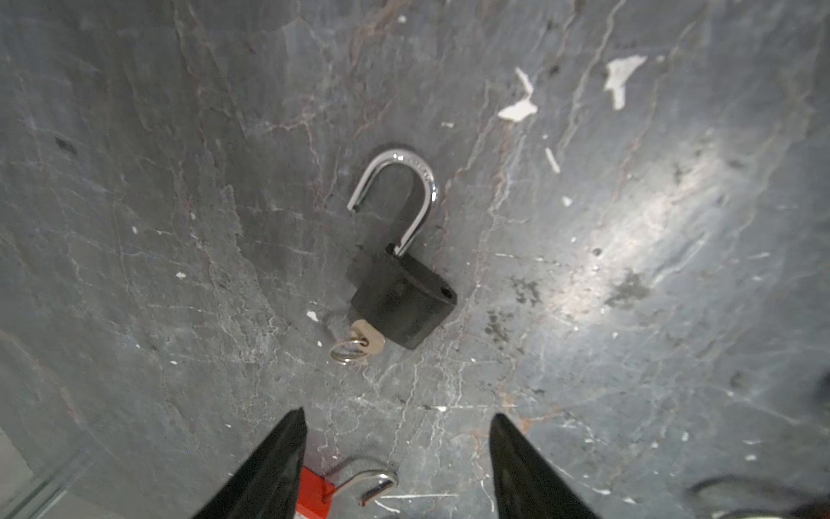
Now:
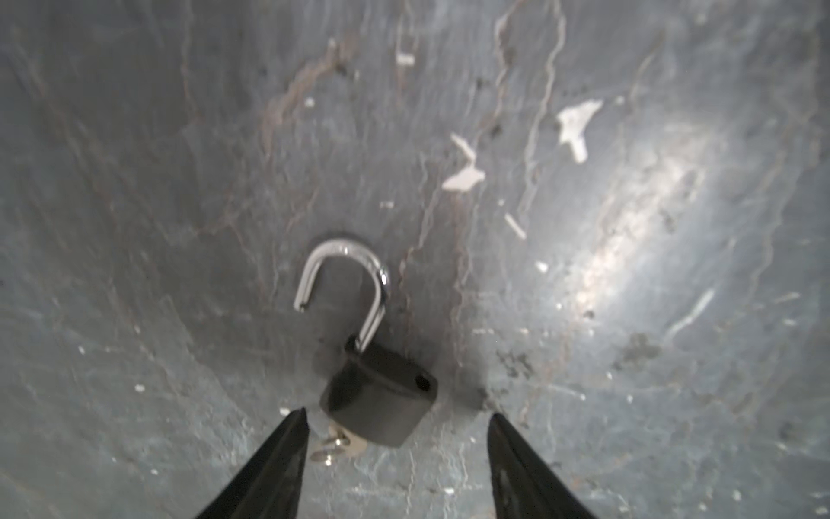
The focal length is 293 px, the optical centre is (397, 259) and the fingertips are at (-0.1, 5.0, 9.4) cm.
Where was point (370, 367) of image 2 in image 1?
[406, 270]
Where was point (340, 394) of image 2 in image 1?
[372, 293]
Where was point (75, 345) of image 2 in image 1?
[129, 224]
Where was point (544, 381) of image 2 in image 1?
[546, 310]
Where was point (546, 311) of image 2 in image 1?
[561, 243]
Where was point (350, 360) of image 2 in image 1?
[389, 260]
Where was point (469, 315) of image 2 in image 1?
[495, 239]
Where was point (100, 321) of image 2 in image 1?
[159, 203]
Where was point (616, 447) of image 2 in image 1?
[594, 380]
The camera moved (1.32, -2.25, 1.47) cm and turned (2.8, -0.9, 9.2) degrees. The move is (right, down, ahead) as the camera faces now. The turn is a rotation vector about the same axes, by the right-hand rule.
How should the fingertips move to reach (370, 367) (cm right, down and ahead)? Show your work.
Match in image 1: (406, 270)
Lens distortion: small
Corrected for the turn = (406, 270) rotated by (-2.8, 0.9, -9.2) degrees = (413, 282)
Shift in y = 282 - 367 = -85 px
Pixels from centre = 282 - 259 = 23 px
Depth = (focal length · move down - pixels from centre · move ahead) / shift = (293 · (-2.25) - 23 · 1.47) / (-85) = (-659.25 - 33.81) / (-85) = -693.06 / (-85) = 8.2 cm
Right of the camera ≈ -0.7 cm
Down from the camera ≈ 2.8 cm
From the fingertips = (right, down, depth) - fingertips = (-0.7, 2.8, 8.2) - (-0.1, 5.0, 9.4) = (-0.6, -2.2, -1.2) cm
Between the fingers? no
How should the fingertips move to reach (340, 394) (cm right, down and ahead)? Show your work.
Match in image 1: (372, 293)
Lens distortion: small
Corrected for the turn = (372, 293) rotated by (-2.8, 0.9, -9.2) degrees = (383, 311)
Shift in y = 311 - 394 = -83 px
Pixels from centre = 311 - 259 = 52 px
Depth = (focal length · move down - pixels from centre · move ahead) / shift = (293 · (-2.25) - 52 · 1.47) / (-83) = (-659.25 - 76.44) / (-83) = -735.69 / (-83) = 8.9 cm
Right of the camera ≈ -1.7 cm
Down from the camera ≈ 3.8 cm
From the fingertips = (right, down, depth) - fingertips = (-1.7, 3.8, 8.9) - (-0.1, 5.0, 9.4) = (-1.6, -1.2, -0.5) cm
Between the fingers? maybe
